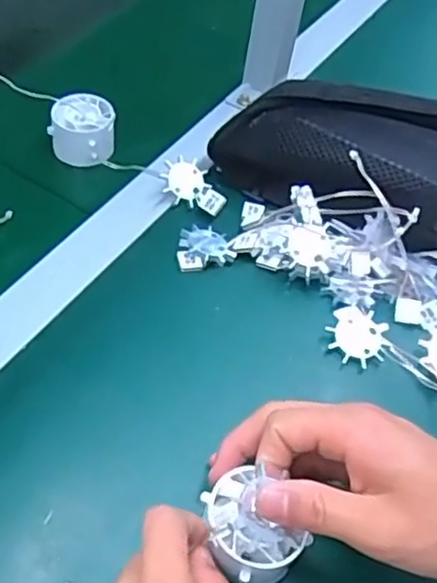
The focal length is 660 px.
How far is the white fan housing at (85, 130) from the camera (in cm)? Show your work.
Edges: (81, 93), (81, 168)
Physical size ≈ 6.1 cm
Size in pixels = 168 - 93 = 75 px
Depth = focal length × physical size / size in pixels = 660 × 6.1 / 75 = 53.7 cm
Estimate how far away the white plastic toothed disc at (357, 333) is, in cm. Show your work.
Edges: (362, 310), (362, 368)
Physical size ≈ 3.8 cm
Size in pixels = 368 - 310 = 58 px
Depth = focal length × physical size / size in pixels = 660 × 3.8 / 58 = 43.2 cm
